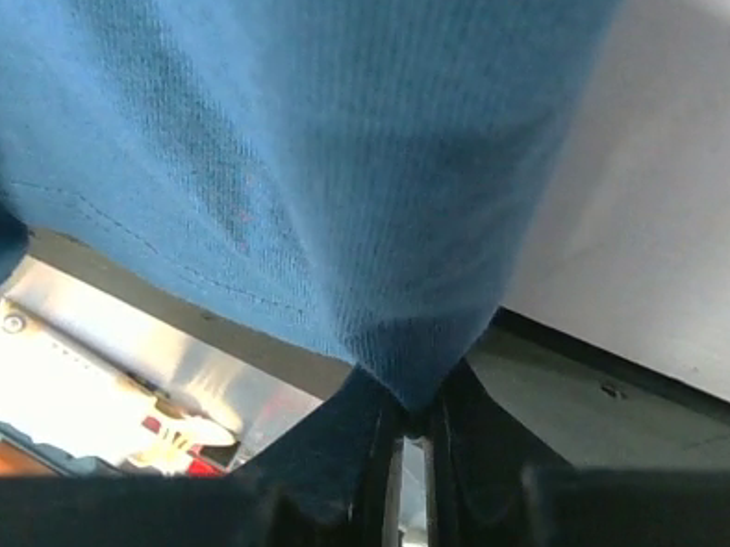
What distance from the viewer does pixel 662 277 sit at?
9.0 centimetres

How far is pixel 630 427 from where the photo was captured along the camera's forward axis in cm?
13.7

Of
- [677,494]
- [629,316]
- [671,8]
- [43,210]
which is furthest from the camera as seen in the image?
[43,210]

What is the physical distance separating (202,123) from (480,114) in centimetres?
5.7

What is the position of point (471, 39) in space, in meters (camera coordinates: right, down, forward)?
(0.010, -0.022, 0.067)

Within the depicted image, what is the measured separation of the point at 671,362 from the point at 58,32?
10.6cm

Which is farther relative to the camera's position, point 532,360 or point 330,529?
point 532,360

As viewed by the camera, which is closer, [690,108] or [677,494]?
[677,494]

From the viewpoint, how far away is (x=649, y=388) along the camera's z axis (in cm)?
12.0

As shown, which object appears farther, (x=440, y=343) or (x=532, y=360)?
(x=532, y=360)

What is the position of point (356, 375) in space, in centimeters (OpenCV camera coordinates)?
(-0.1, 1.6, 11.6)

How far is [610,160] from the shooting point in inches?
3.00

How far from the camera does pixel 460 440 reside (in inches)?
3.49

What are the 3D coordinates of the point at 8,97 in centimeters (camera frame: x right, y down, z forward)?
(-6.9, -3.4, 14.6)

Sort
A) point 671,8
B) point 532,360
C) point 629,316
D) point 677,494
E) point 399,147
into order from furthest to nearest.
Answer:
point 532,360 > point 629,316 > point 399,147 > point 671,8 > point 677,494

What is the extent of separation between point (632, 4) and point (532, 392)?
0.10 m

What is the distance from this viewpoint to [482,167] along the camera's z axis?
0.265 ft

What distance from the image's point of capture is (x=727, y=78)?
0.192 feet

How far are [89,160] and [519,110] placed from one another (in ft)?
0.33

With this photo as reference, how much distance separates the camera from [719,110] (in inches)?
2.44

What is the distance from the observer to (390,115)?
0.254 ft

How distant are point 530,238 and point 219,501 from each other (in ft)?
0.24
